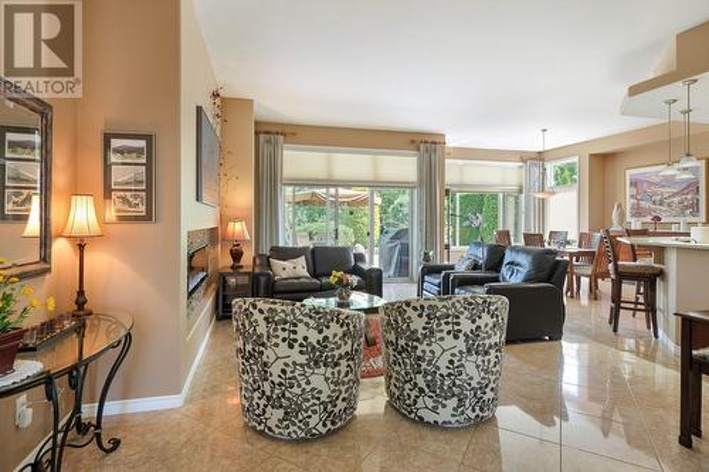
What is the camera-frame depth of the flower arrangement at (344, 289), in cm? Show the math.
Edges: (343, 271), (343, 307)
True size across the line of sight ≈ 35.1 cm
Size in pixels = 307 − 271 = 36 px
Focal length ≈ 390 px
Depth = focal length × true size ÷ size in pixels = 390 × 35.1 ÷ 36 = 380.2 cm
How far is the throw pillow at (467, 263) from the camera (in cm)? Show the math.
Edges: (455, 264), (477, 264)
True size across the line of sight ≈ 30.1 cm
Size in pixels = 477 − 455 = 22 px
Depth = focal length × true size ÷ size in pixels = 390 × 30.1 ÷ 22 = 533.6 cm
